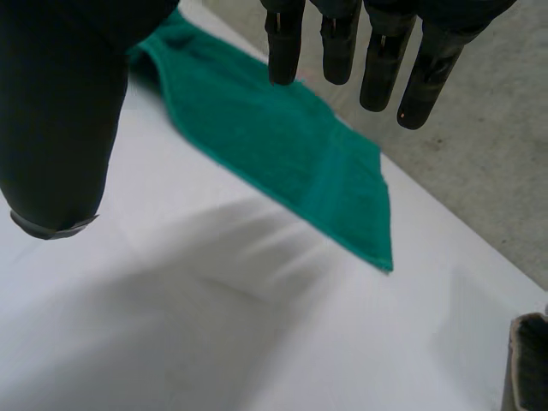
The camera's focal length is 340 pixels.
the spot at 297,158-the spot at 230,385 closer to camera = The spot at 230,385
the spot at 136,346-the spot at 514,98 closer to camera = The spot at 136,346
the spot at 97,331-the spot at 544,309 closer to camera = The spot at 97,331
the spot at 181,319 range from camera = 16.6 cm
